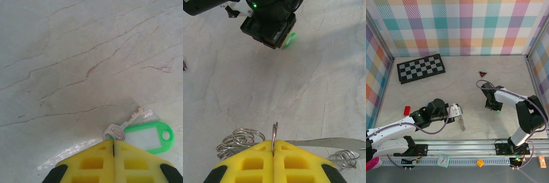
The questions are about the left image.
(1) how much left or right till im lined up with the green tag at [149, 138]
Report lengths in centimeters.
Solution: Right 2.8 centimeters.
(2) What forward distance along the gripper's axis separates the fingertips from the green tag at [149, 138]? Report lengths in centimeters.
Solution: 2.0 centimeters.
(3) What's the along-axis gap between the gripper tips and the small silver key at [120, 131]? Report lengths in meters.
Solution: 0.016 meters.
